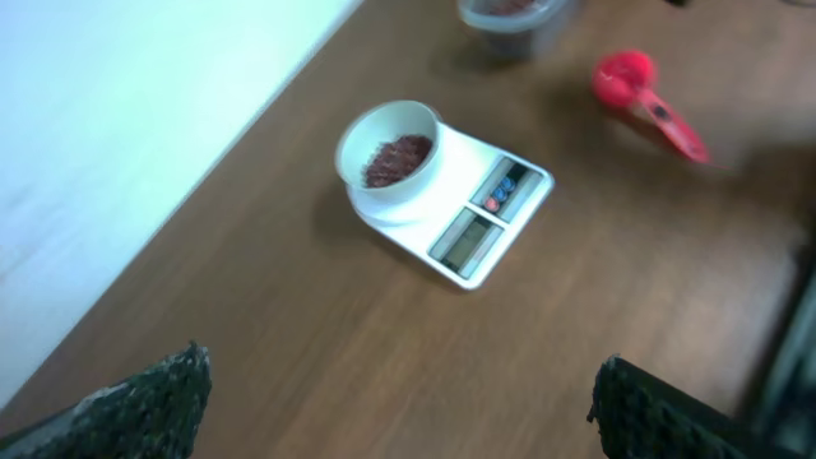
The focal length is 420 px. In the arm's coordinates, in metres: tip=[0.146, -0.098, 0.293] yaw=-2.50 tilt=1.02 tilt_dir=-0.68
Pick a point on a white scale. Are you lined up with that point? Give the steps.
White scale: pixel (457, 225)
Spot straight below the gripper: (543, 442)
Offset right in the image ≈ -0.057 m
Offset up in the image ≈ 0.208 m
Image right, in the arm's axes = (cos(yaw), sin(yaw)) = (cos(-2.50), sin(-2.50)) = (-0.801, -0.598)
Image up, in the arm's axes = (-sin(yaw), cos(yaw)) = (0.598, -0.801)
Move = offset right * image right + offset up * image up = -0.057 * (-0.801, -0.598) + 0.208 * (0.598, -0.801) = (0.170, -0.133) m
Goal = tip + move = (0.146, -0.098) + (0.170, -0.133) = (0.316, -0.231) m
Distance to move = sqrt(0.170^2 + (-0.133)^2) = 0.216 m
Lined up (within 0.02 m)? 0.216 >= 0.02, so no
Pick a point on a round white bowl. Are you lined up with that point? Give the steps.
Round white bowl: pixel (400, 119)
Spot straight below the gripper: (543, 442)
Offset right in the image ≈ -0.104 m
Offset up in the image ≈ 0.336 m
Image right, in the arm's axes = (cos(yaw), sin(yaw)) = (cos(-2.50), sin(-2.50)) = (-0.801, -0.598)
Image up, in the arm's axes = (-sin(yaw), cos(yaw)) = (0.598, -0.801)
Move = offset right * image right + offset up * image up = -0.104 * (-0.801, -0.598) + 0.336 * (0.598, -0.801) = (0.284, -0.207) m
Goal = tip + move = (0.146, -0.098) + (0.284, -0.207) = (0.430, -0.305) m
Distance to move = sqrt(0.284^2 + (-0.207)^2) = 0.351 m
Lined up (within 0.02 m)? 0.351 >= 0.02, so no
